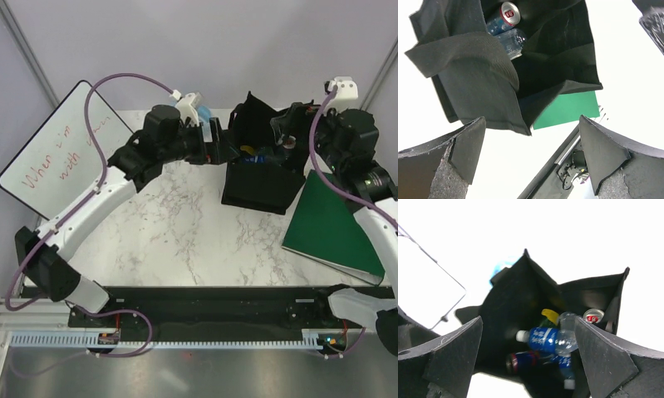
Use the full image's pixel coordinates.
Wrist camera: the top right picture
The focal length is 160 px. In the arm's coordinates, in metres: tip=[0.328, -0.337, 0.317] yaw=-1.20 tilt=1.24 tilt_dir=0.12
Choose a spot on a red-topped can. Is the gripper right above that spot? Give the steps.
Red-topped can: at (509, 11)
Spot straight below the gripper: (459, 137)
Gap right in the image ≈ 0.045 m
Gap up in the image ≈ 0.273 m
Image right, in the arm's axes = (cos(yaw), sin(yaw)) = (cos(-1.20), sin(-1.20)) = (0.362, -0.932)
Image up, in the arm's axes = (-sin(yaw), cos(yaw)) = (0.932, 0.362)
Move = gap right × image right + gap up × image up = 0.045 × (0.362, -0.932) + 0.273 × (0.932, 0.362) = (0.271, 0.057) m
Goal = tip + move = (0.328, -0.337) + (0.271, 0.057) = (0.599, -0.280) m
Length of the move = √(0.271² + 0.057²) = 0.277 m
Lined up (within 0.02 m)? 0.277 ≥ 0.02, so no
